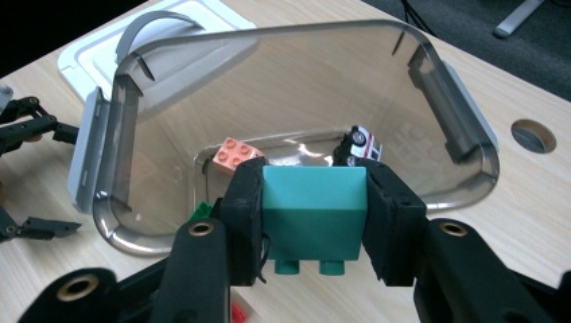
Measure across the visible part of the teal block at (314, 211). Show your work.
True span ≈ 3.0 cm
Edges: (313, 258), (315, 167)
Span in pixels = √((315 − 313)² + (258 − 167)²) = 91 px
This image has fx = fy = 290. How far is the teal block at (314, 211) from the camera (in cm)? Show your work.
Distance = focal length × true span ÷ span in pixels = 290 × 3.0 ÷ 91 = 9.6 cm
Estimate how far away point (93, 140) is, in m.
0.19
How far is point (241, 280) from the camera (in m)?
0.08
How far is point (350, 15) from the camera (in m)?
0.45
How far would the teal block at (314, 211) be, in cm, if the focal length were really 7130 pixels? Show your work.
Distance = focal length × true span ÷ span in pixels = 7130 × 3.0 ÷ 91 = 235.1 cm
